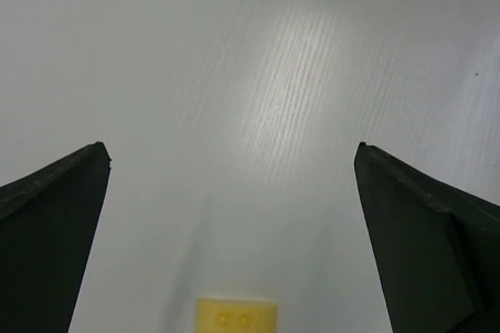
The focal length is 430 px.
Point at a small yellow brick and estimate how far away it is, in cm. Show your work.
Pixel: (236, 325)
Opposite edges: (195, 323), (275, 328)
Size in the image = √((275 - 195)² + (328 - 323)²) = 80 px
Physical size ≈ 6.0 cm
Distance = focal length · physical size / size in the image = 430 · 6.0 / 80 = 32.2 cm
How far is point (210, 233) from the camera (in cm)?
34.9
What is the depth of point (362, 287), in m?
0.333
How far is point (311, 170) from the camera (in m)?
0.354
